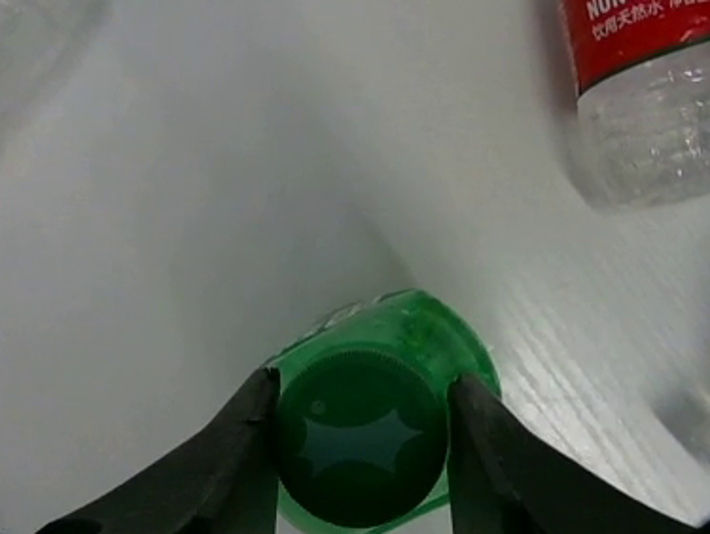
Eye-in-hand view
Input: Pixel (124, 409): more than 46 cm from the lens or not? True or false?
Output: False
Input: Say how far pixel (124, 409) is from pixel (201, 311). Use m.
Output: 0.05 m
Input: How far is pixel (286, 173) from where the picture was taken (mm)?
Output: 289 mm
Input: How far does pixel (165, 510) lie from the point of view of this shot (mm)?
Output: 82 mm
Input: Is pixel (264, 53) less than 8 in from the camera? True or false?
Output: False
